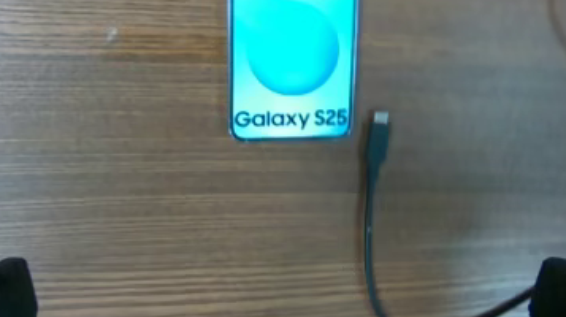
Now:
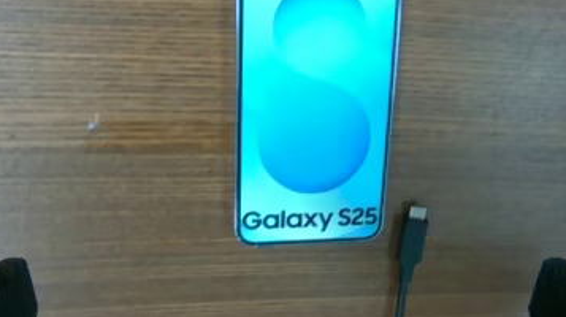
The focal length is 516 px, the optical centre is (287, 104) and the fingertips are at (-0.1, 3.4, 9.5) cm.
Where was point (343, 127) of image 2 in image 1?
[316, 40]
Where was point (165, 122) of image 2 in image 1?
[171, 36]
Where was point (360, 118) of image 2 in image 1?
[330, 33]
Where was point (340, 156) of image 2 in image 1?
[314, 64]
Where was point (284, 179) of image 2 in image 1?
[269, 83]
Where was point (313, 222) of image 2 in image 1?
[293, 121]
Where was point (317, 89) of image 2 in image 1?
[295, 9]
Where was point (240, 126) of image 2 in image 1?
[232, 39]
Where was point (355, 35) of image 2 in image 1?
out of view
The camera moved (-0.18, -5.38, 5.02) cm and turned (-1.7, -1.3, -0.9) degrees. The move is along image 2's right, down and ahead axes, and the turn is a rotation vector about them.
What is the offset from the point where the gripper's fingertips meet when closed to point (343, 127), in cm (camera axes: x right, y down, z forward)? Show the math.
Same point in image 1: (316, 40)
Lens distortion: small
With the camera's turn undone = (316, 40) rotated by (1.7, 1.3, 0.9) degrees = (329, 25)
Shift in y = 25 - 127 = -102 px
Pixels from centre = 25 - 104 = -79 px
Depth = (focal length × move down - pixels from centre × move ahead) / shift = (516 × (-5.38) - (-79) × 5.02) / (-102) = (-2776.08 - (-396.58)) / (-102) = -2379.5 / (-102) = 23.3 cm
Right of the camera = (x - centre x) × depth / focal length = (343 - 287) × 23.3 / 516 = 2.5 cm
Down from the camera = (y - centre y) × depth / focal length = (127 - 104) × 23.3 / 516 = 1.0 cm
From the fingertips = (right, down, depth) - fingertips = (2.5, 1.0, 23.3) - (-0.1, 3.4, 9.5) = (2.6, -2.4, 13.8) cm
Between the fingers? no
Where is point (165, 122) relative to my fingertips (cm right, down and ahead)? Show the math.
Same point in image 1: (171, 36)
Lens distortion: small
With the camera's turn undone = (171, 36) rotated by (1.7, 1.3, 0.9) degrees = (184, 19)
Shift in y = 19 - 122 = -103 px
Pixels from centre = 19 - 104 = -85 px
Depth = (focal length × move down - pixels from centre × move ahead) / shift = (516 × (-5.38) - (-85) × 5.02) / (-103) = (-2776.08 - (-426.7)) / (-103) = -2349.38 / (-103) = 22.8 cm
Right of the camera = (x - centre x) × depth / focal length = (165 - 287) × 22.8 / 516 = -5.4 cm
Down from the camera = (y - centre y) × depth / focal length = (122 - 104) × 22.8 / 516 = 0.8 cm
From the fingertips = (right, down, depth) - fingertips = (-5.4, 0.8, 22.8) - (-0.1, 3.4, 9.5) = (-5.3, -2.6, 13.3) cm
Between the fingers? no
